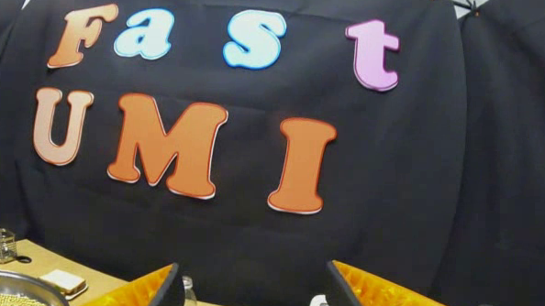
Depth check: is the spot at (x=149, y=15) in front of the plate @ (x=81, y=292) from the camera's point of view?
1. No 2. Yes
1
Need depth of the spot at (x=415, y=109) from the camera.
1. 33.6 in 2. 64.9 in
1
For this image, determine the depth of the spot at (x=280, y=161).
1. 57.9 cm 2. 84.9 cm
2
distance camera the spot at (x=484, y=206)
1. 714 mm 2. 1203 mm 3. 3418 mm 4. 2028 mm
1
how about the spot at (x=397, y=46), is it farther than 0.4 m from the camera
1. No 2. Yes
2
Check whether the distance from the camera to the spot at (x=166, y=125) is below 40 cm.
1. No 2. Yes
1
